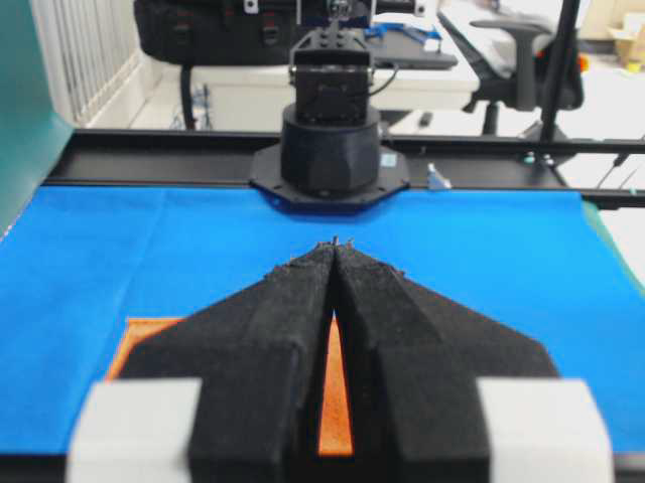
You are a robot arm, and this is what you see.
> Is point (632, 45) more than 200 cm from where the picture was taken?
Yes.
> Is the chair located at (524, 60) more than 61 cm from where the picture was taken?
Yes.
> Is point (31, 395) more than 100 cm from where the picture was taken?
No.
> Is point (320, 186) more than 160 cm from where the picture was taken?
No.
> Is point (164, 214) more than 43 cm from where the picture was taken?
Yes.
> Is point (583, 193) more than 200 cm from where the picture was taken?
No.
